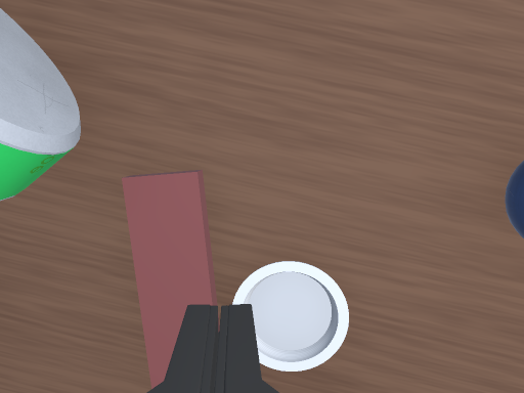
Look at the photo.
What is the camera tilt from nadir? ~10°
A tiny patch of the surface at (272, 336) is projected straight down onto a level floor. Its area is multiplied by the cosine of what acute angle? ~0°
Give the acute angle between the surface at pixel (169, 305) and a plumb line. ~90°
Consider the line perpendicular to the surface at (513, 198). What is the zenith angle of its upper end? ~88°
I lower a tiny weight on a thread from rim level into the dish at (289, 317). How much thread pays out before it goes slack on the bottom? ~0.6 centimeters
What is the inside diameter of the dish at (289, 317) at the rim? ~4.2 centimeters
